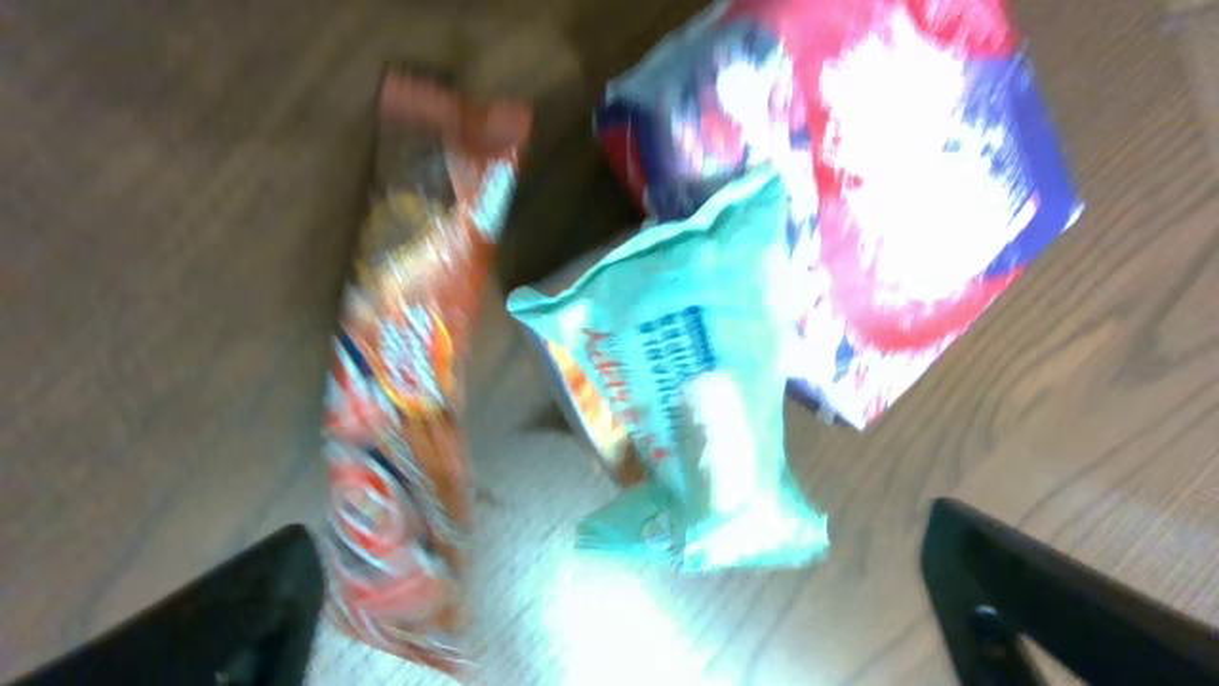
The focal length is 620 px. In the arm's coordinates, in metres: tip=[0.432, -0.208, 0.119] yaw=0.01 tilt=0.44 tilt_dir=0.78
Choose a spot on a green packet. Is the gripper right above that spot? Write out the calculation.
Green packet: at (671, 321)
Spot straight below the gripper: (487, 396)
Error right in the image ≈ 0.041 m
Error up in the image ≈ 0.032 m
Image right, in the arm's axes = (cos(yaw), sin(yaw)) = (cos(0.01), sin(0.01)) = (1.000, 0.010)
Image up, in the arm's axes = (-sin(yaw), cos(yaw)) = (-0.010, 1.000)
Move = error right × image right + error up × image up = 0.041 × (1.000, 0.010) + 0.032 × (-0.010, 1.000) = (0.041, 0.032) m
Target = tip + move = (0.432, -0.208) + (0.041, 0.032) = (0.473, -0.176) m
Length of the move = √(0.041² + 0.032²) = 0.052 m
Lined up (within 0.02 m)? 0.052 ≥ 0.02, so no
